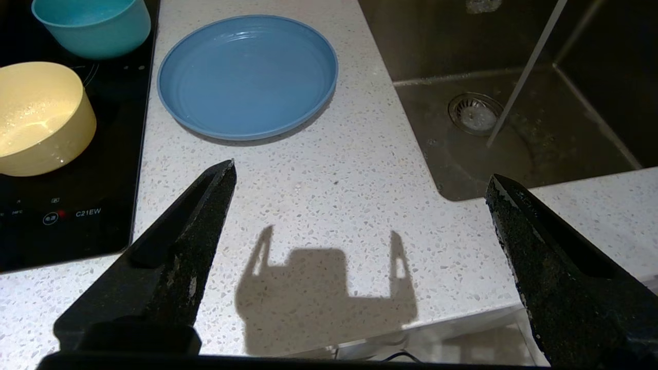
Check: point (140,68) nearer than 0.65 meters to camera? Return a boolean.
True
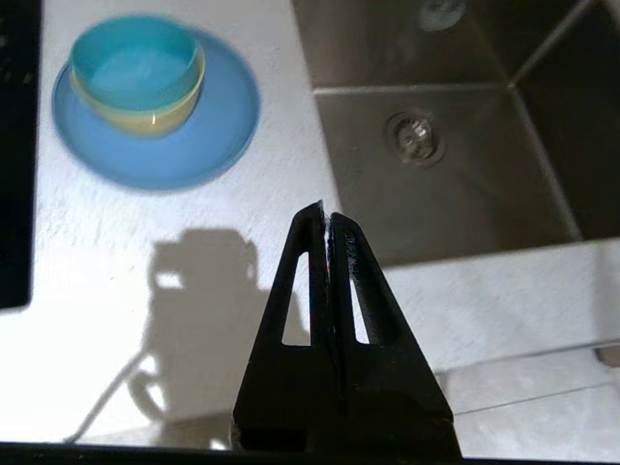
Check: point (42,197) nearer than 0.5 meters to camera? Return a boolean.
True
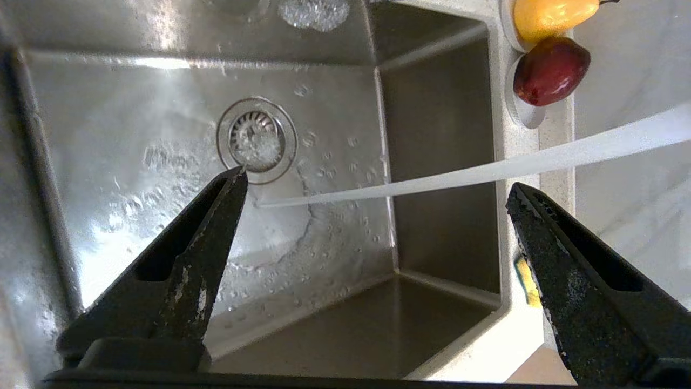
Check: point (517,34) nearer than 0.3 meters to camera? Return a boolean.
False
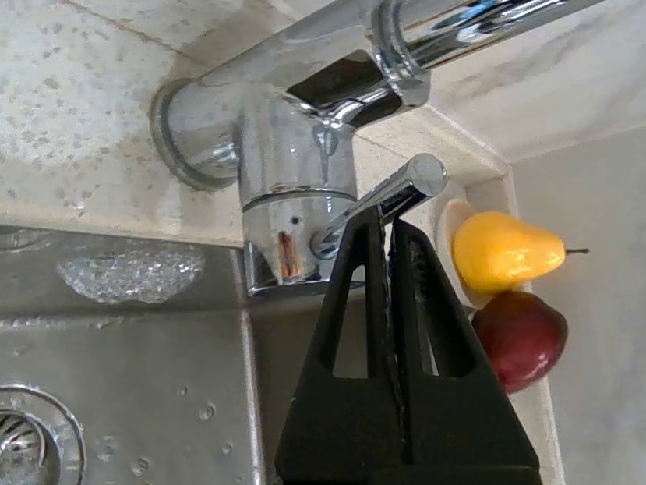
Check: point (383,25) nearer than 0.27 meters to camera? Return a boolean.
True
